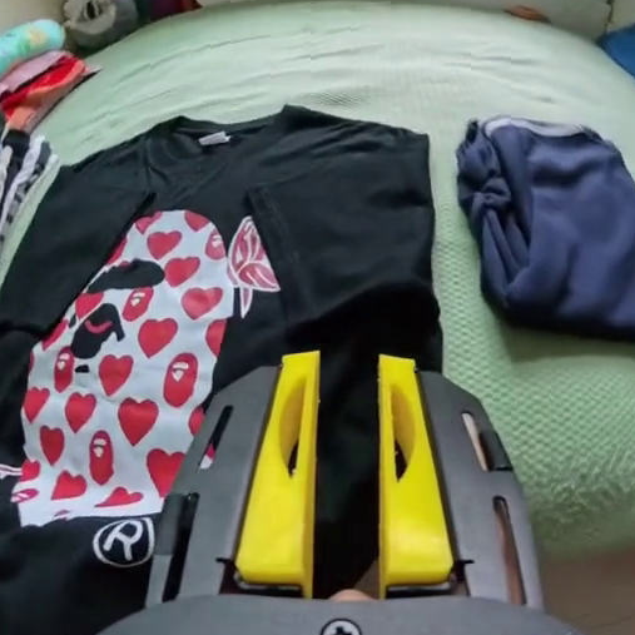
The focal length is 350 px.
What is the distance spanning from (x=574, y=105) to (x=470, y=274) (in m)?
0.558

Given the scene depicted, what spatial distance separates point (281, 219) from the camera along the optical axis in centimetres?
37.1

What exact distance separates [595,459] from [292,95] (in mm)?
630

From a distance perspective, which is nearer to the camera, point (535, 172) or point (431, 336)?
point (431, 336)

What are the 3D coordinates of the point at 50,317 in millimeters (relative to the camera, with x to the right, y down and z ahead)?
(-304, -11, 339)

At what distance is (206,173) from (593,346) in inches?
18.85

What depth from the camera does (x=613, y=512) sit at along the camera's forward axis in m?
0.204

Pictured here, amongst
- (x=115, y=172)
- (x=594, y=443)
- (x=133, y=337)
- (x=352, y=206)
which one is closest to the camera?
(x=594, y=443)

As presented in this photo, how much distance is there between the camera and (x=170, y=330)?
0.313m

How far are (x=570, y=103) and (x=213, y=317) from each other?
749 mm

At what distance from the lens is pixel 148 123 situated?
0.541m

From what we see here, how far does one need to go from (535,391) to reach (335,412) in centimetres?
16.3

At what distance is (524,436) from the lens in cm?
22.7

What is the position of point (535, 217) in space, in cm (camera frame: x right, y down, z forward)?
(20.2, -10.2, 28.8)

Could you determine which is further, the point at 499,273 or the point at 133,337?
the point at 133,337

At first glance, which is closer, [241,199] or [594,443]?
[594,443]

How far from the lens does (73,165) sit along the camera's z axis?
1.613 ft

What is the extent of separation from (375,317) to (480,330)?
9.2 cm

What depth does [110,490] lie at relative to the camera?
0.255m

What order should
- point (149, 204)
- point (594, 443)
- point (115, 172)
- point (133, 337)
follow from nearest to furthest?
1. point (594, 443)
2. point (133, 337)
3. point (149, 204)
4. point (115, 172)

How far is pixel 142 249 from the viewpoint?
380 millimetres

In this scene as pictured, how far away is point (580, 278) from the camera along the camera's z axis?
26.0cm

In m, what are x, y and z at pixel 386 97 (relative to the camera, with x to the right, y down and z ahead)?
(0.100, -0.356, 0.503)
